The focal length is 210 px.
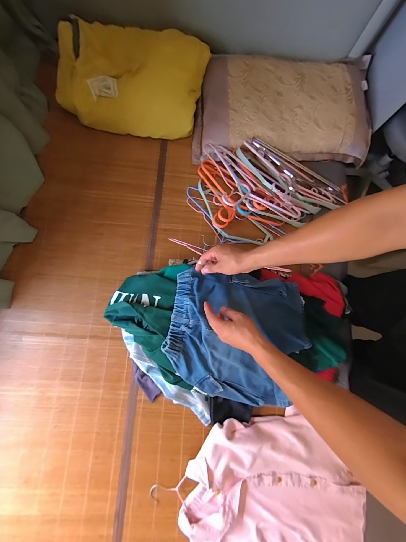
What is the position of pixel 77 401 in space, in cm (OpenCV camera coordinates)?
(-41.3, 42.9, 69.6)

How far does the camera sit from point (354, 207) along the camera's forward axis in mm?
347

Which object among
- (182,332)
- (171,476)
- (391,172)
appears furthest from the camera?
(391,172)

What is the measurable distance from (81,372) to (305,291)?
807 mm

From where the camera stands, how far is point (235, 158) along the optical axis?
820 mm

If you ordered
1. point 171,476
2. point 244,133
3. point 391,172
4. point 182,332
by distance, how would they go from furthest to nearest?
point 391,172
point 244,133
point 171,476
point 182,332

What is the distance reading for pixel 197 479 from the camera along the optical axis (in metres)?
0.610

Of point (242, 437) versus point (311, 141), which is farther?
point (311, 141)

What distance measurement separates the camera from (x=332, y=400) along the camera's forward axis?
1.023 feet

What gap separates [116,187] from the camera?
824mm

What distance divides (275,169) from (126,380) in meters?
0.921

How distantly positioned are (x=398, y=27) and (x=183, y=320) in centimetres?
131.1

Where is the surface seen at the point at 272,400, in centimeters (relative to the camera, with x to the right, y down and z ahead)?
(20.4, 38.2, 62.7)

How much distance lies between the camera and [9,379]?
696 mm

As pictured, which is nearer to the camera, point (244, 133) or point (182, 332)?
point (182, 332)

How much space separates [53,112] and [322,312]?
1294 millimetres

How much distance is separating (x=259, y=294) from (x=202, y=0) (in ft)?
3.938

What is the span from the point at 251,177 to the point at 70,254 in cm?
72.4

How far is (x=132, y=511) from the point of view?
63.6cm

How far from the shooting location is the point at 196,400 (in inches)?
26.60

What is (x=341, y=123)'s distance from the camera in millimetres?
810

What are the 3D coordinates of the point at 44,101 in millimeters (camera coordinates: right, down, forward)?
(-629, -670, 840)

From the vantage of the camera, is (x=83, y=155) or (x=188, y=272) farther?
(x=83, y=155)
